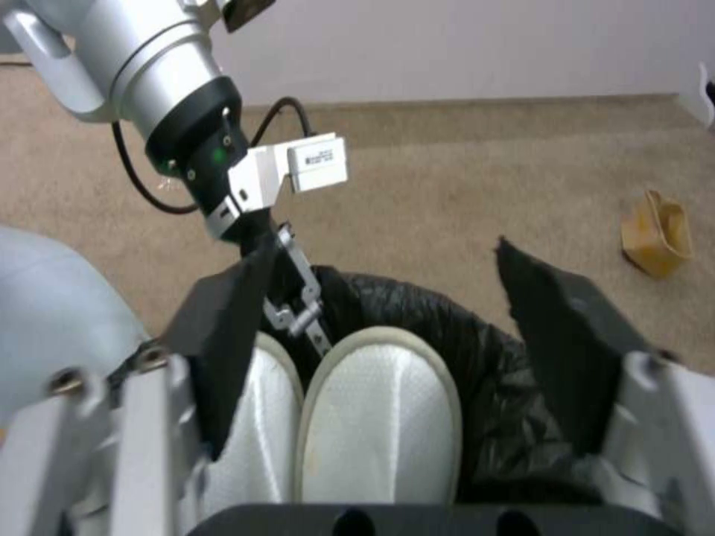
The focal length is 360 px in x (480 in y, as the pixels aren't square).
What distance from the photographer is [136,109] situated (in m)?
0.22

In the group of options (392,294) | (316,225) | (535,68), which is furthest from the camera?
(535,68)

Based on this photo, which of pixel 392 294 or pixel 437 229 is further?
pixel 437 229

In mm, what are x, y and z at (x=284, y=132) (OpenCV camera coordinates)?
(-198, -273, 961)

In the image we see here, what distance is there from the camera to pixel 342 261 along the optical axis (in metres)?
0.75

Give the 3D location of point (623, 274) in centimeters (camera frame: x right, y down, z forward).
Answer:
(59.9, 0.9, 81.9)

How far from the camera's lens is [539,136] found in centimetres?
108.6

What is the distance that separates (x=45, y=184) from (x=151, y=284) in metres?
0.34

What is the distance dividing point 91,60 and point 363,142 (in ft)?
2.61

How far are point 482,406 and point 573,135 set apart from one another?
1125mm

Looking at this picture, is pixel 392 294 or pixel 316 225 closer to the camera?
pixel 392 294

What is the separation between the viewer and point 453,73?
3.467 ft

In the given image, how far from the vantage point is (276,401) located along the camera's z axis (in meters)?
0.24

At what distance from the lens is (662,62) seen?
3.983 feet

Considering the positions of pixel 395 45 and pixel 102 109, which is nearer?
pixel 102 109

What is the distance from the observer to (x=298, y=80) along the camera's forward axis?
0.96 metres

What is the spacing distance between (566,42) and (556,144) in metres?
0.24

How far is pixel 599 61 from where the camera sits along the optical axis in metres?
1.15

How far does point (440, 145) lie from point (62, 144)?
0.94 m

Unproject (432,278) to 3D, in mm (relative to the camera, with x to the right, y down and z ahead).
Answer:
(151, 15, 755)

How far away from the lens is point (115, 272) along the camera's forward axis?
671 millimetres

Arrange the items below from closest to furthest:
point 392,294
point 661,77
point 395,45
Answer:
point 392,294, point 395,45, point 661,77

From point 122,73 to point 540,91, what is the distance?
4.062ft
